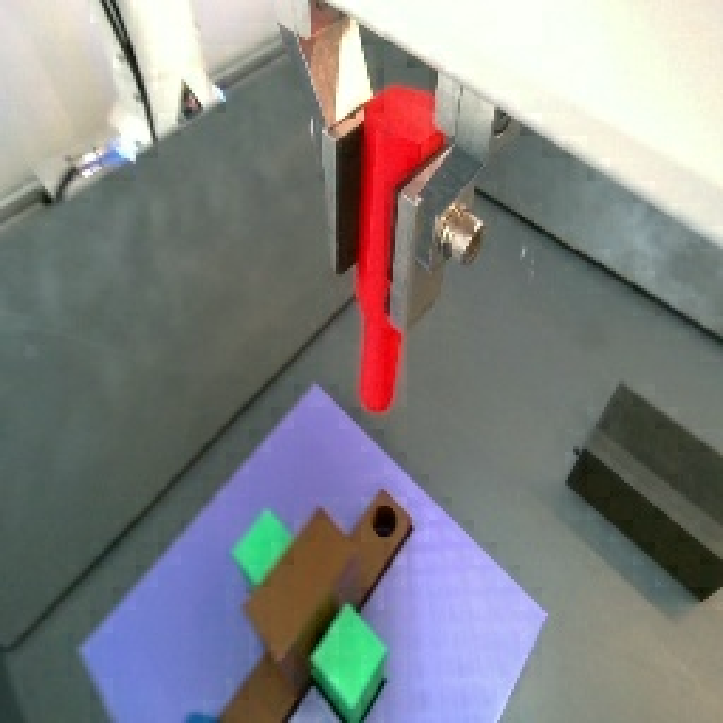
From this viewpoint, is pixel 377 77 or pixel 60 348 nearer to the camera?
pixel 60 348

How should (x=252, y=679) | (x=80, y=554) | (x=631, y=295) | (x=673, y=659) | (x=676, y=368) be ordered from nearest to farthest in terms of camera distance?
(x=252, y=679) → (x=673, y=659) → (x=80, y=554) → (x=676, y=368) → (x=631, y=295)

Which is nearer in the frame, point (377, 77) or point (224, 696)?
point (224, 696)

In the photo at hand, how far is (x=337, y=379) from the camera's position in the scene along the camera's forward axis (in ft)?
1.570

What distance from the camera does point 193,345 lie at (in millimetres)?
431

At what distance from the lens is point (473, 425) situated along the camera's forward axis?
1.460 ft

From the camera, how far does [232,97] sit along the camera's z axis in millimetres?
455

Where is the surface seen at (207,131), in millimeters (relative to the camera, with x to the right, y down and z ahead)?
(-146, -176, 441)

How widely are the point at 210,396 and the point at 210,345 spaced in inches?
1.49

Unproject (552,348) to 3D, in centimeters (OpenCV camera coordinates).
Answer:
(22.1, -1.3, 49.0)

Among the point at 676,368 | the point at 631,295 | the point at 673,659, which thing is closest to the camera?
the point at 673,659

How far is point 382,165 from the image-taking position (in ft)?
0.402

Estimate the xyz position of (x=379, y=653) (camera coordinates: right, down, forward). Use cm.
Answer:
(1.5, 12.2, 24.8)

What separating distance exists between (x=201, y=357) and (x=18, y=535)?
18.3 cm

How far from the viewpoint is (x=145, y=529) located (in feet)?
1.325

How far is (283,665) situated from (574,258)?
507mm

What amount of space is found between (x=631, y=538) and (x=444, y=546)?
0.591ft

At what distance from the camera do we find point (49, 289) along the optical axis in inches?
14.59

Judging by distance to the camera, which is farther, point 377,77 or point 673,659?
point 377,77

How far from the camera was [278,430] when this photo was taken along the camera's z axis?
38.4 centimetres

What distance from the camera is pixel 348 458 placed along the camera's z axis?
369mm

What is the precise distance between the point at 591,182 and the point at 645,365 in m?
0.184

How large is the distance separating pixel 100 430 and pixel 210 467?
0.328 ft
